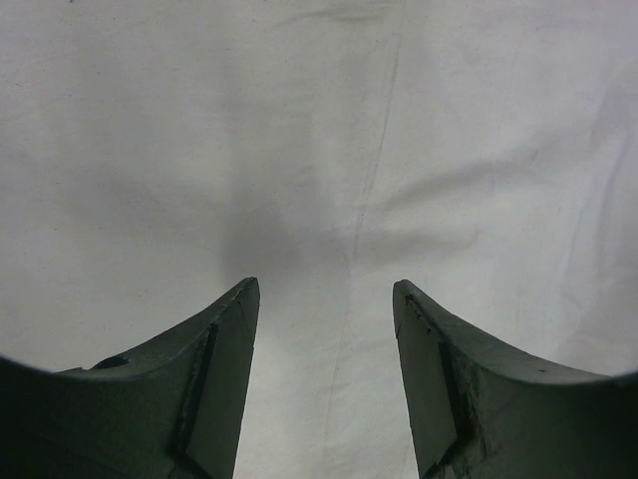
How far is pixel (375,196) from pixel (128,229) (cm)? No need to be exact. 13 cm.
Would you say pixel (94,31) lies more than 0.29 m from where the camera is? Nope.
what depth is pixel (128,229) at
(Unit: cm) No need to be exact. 18 cm.
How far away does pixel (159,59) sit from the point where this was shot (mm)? 169 mm.
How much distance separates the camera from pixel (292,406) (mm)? 222 mm.
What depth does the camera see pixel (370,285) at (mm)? 225 mm.
